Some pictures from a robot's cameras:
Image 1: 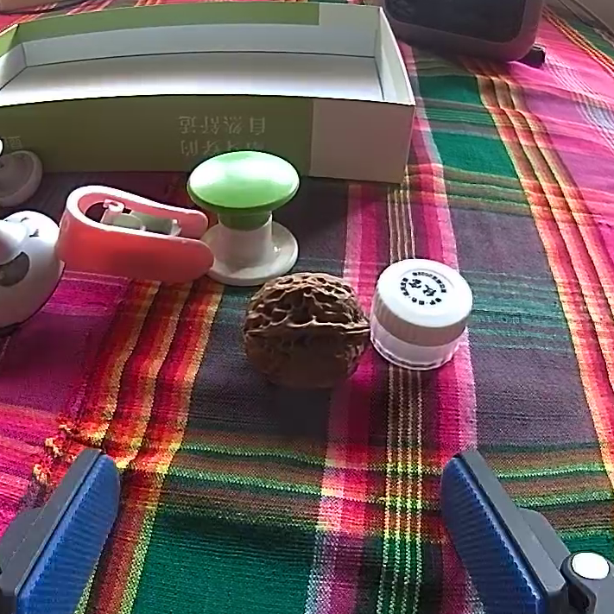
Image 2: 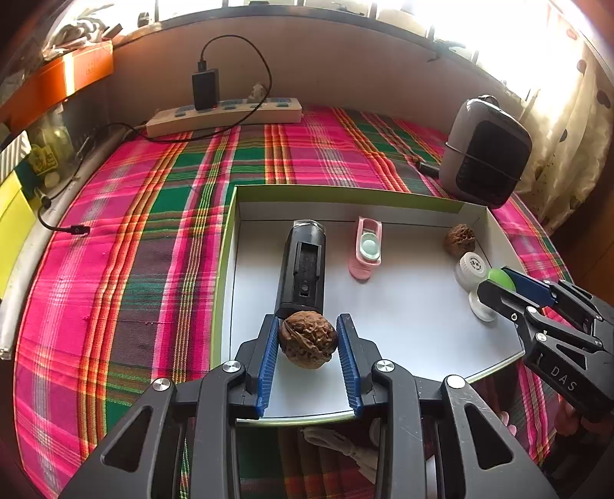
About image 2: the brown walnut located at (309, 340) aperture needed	2.7 cm.
